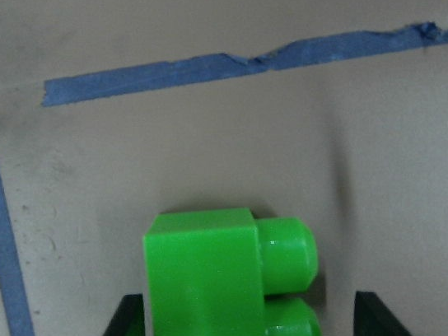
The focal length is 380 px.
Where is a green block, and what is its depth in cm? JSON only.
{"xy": [214, 262], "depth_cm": 12.7}
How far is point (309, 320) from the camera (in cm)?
13.8
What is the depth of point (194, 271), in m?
0.127
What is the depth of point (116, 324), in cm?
12.0
